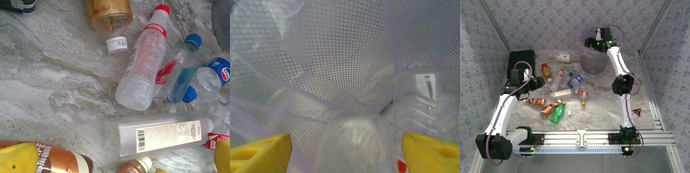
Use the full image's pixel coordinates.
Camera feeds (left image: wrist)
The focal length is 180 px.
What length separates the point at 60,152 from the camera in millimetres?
210

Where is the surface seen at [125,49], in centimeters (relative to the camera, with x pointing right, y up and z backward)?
(1.6, 5.6, -26.6)

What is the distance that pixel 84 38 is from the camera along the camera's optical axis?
0.934 ft

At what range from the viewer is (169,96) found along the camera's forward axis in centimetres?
29.1

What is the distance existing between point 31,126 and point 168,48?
0.915ft

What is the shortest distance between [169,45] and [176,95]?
0.385 feet

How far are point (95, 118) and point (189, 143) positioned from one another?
0.512 ft

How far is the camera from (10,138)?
0.758 ft

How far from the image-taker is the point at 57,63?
264 millimetres

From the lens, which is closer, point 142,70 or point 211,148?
point 142,70

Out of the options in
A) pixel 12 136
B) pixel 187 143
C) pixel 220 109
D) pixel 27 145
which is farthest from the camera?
pixel 220 109

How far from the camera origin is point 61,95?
26.2 centimetres

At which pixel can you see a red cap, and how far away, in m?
(162, 9), 0.321 m

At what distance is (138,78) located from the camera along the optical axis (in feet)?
0.81

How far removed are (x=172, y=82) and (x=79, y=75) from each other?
153 mm

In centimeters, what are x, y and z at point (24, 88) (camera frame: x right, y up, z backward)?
(-12.3, -0.3, -24.3)

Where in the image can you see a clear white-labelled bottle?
(165, 135)

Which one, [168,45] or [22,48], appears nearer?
[22,48]

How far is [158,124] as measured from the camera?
0.837ft
